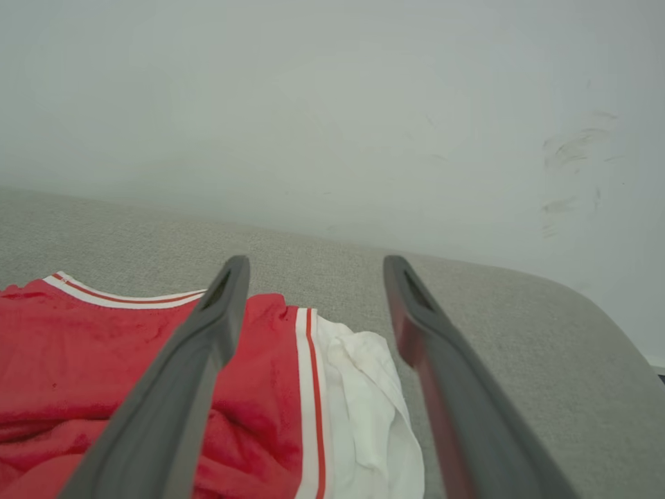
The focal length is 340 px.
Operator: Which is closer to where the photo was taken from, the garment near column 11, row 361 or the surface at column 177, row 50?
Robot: The garment near column 11, row 361.
